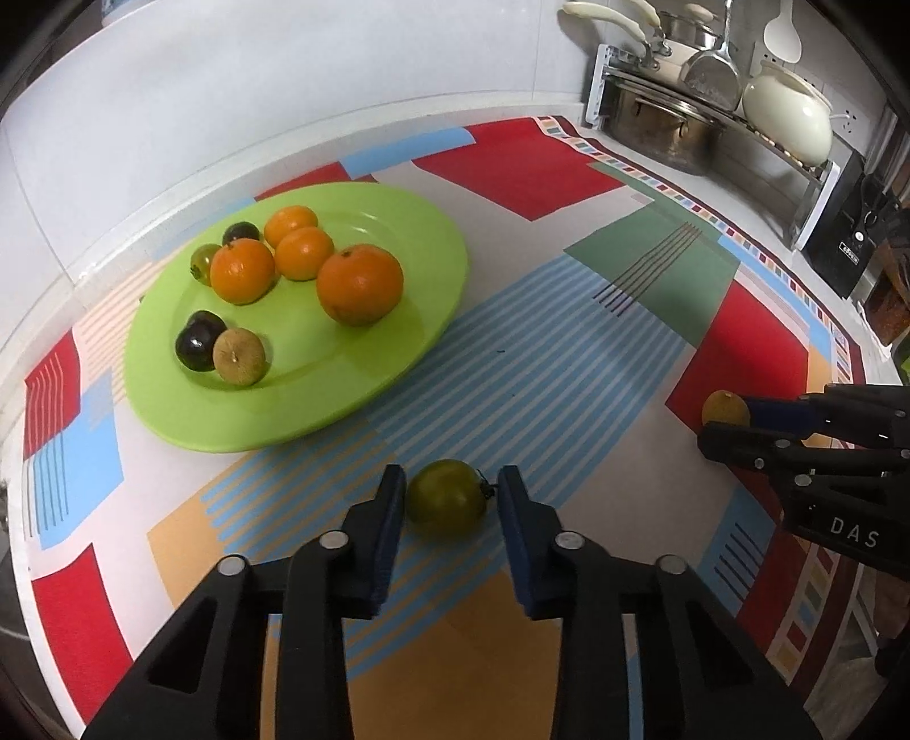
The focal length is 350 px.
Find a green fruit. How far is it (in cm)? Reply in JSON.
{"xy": [447, 497], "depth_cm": 10.6}
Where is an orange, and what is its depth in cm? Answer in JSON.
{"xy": [362, 281], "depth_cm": 14.4}
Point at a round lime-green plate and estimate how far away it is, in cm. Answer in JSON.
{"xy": [327, 368], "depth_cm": 14.7}
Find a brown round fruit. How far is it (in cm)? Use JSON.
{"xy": [238, 356], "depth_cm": 13.2}
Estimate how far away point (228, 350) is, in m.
0.131
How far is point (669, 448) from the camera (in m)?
0.138
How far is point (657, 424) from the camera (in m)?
0.145
